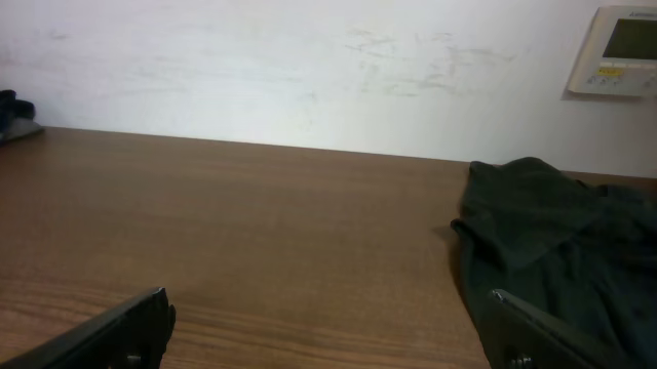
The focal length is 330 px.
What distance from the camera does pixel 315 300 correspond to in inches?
12.48

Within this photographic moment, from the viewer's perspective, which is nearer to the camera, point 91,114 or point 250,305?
point 250,305

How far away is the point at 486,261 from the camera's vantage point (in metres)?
0.368

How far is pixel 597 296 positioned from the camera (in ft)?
1.090

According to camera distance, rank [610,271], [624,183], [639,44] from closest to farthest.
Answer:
[610,271] → [639,44] → [624,183]

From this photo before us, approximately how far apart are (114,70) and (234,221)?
412 mm

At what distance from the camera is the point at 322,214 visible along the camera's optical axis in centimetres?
44.2

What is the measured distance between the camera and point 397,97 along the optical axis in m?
0.576

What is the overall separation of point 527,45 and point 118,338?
0.626 m

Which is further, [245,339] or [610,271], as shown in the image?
[610,271]

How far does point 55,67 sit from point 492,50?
0.768 meters

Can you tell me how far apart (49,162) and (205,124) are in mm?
253

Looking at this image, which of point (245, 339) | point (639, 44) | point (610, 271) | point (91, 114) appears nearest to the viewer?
point (245, 339)

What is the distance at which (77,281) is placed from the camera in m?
0.322

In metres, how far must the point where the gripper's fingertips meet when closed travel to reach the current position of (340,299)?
0.236

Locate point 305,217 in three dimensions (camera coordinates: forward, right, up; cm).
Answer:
(43.6, -2.6, -4.5)

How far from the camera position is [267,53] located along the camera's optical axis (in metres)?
0.561

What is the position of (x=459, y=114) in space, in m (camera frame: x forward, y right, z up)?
(0.578, 0.233, 0.120)

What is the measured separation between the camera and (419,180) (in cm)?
53.9

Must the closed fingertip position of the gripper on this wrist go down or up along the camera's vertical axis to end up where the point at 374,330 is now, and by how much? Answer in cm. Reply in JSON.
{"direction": "down", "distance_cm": 9.4}

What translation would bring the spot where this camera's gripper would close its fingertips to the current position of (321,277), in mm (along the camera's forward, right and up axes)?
(249, -4, -62)

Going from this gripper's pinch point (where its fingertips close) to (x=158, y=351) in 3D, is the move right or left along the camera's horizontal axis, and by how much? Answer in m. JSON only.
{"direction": "left", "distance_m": 0.045}

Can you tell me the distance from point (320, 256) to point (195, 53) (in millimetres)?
427

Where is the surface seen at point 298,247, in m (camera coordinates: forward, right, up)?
(0.383, -0.031, -0.074)

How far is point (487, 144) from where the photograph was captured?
59.6 cm

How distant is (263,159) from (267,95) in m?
0.116
